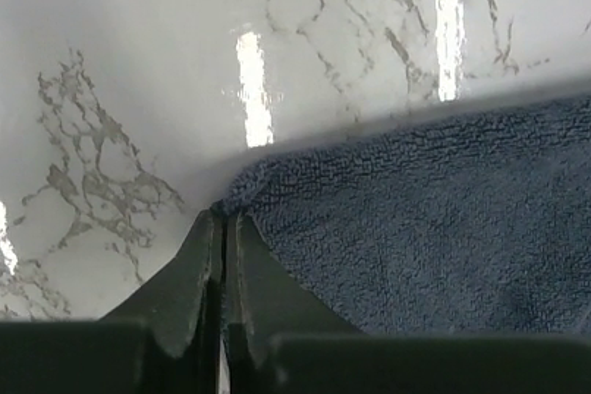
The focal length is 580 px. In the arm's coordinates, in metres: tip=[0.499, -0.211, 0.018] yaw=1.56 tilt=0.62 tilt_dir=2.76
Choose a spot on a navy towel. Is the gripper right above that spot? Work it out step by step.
Navy towel: pixel (534, 218)
Where the gripper would land: (221, 214)
Gap right in the image ~ 0.092 m
Gap up in the image ~ -0.008 m
Image right, in the arm's axes = (cos(yaw), sin(yaw)) = (cos(1.56), sin(1.56)) = (0.011, 1.000)
Image up, in the arm's axes = (-sin(yaw), cos(yaw)) = (-1.000, 0.011)
Move = gap right * image right + gap up * image up = 0.092 * (0.011, 1.000) + (-0.008) * (-1.000, 0.011) = (0.009, 0.092) m
New position = tip + move = (0.499, -0.211) + (0.009, 0.092) = (0.508, -0.119) m
Length of the move = sqrt(0.009**2 + 0.092**2) = 0.092 m
Lined up (within 0.02 m)? 0.092 >= 0.02, so no
